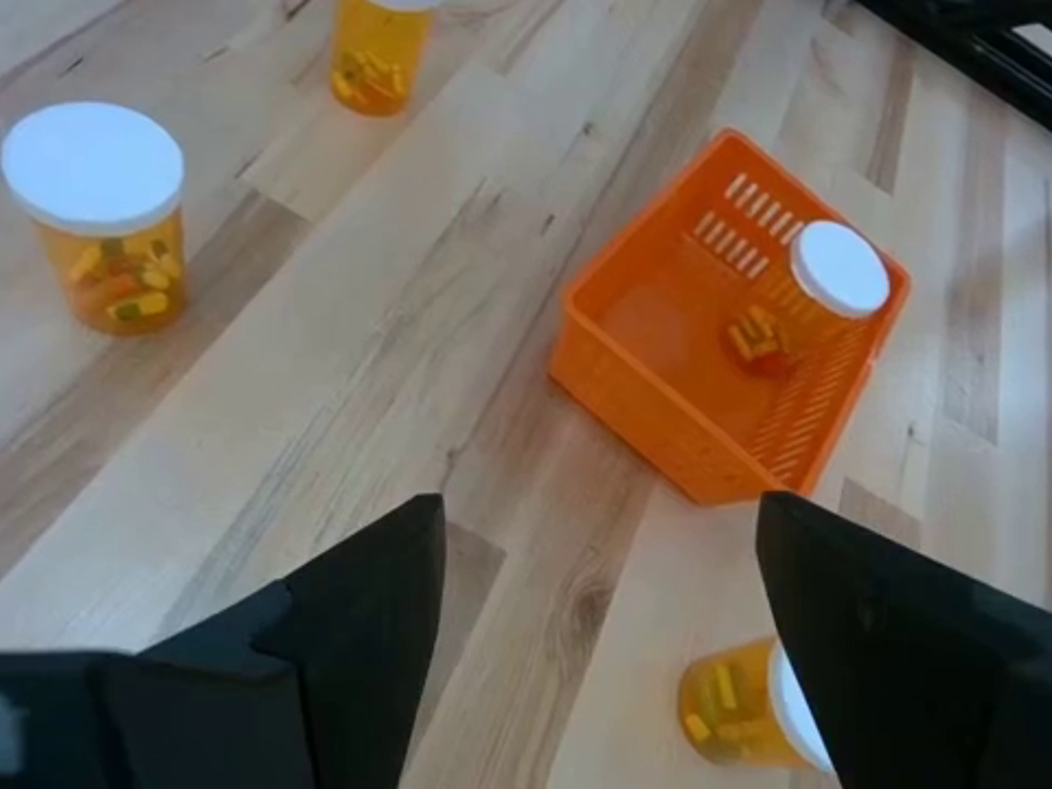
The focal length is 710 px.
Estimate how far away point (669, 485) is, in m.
0.300
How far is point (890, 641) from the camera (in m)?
0.072
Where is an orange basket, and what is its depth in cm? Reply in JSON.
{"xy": [702, 437], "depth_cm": 25.3}
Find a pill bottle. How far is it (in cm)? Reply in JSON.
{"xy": [88, 156], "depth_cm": 20.0}
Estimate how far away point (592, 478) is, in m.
0.289
